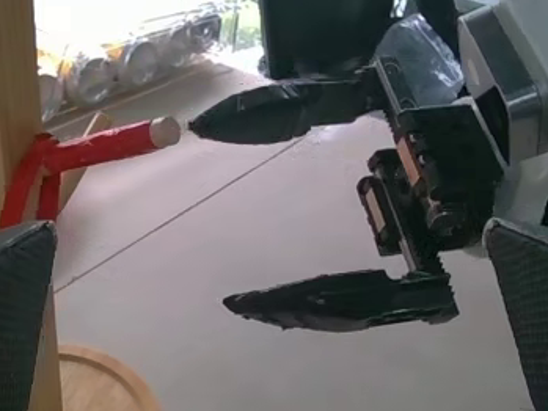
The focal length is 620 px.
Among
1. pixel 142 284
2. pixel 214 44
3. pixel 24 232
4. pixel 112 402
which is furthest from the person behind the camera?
pixel 214 44

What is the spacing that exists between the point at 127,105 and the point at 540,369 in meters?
0.62

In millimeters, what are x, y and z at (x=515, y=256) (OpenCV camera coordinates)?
(37, 8, 98)

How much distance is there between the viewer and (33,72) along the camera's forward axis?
202 millimetres

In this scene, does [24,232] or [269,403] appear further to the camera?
[269,403]

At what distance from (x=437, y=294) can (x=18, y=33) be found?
0.17 meters

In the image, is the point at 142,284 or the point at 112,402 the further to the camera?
the point at 142,284

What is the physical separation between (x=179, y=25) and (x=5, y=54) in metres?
0.53

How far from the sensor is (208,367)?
371 millimetres

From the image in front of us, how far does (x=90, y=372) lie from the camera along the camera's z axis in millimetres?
339

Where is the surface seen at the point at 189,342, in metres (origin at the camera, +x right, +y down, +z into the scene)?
(-0.054, 0.087, 0.385)

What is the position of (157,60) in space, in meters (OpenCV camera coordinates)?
(-0.131, -0.162, 0.683)

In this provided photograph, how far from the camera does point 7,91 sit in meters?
0.20

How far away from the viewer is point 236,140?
0.816 feet

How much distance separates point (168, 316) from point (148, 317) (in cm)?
1.4

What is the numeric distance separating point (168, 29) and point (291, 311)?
0.52 meters

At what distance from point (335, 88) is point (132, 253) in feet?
0.82

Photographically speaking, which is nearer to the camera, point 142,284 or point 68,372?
point 68,372

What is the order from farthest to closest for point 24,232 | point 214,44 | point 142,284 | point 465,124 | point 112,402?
1. point 214,44
2. point 142,284
3. point 112,402
4. point 465,124
5. point 24,232

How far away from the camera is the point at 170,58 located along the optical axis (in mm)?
700

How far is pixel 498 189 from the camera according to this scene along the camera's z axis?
0.22m

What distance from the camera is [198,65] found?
0.77 m

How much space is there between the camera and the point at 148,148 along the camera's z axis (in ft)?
0.65
